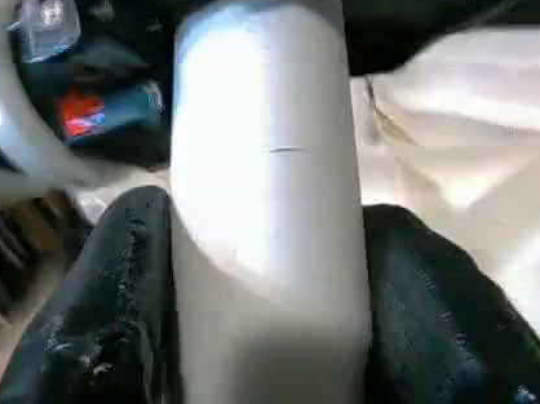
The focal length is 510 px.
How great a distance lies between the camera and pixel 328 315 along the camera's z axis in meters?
0.08

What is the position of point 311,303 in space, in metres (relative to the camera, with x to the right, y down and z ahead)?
(0.006, 0.016, 0.080)

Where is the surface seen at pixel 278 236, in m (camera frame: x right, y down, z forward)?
(0.001, 0.006, 0.083)

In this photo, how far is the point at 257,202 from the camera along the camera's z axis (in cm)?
8.5

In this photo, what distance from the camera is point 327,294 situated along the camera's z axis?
0.08 metres

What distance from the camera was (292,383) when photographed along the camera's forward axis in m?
0.08

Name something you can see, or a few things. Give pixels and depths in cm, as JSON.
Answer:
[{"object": "leg", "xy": [261, 202], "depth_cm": 8.5}]

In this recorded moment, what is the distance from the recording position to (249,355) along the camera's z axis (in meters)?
0.08

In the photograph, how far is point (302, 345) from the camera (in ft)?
0.26

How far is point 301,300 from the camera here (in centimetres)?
8.0

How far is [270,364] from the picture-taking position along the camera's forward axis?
7.9cm
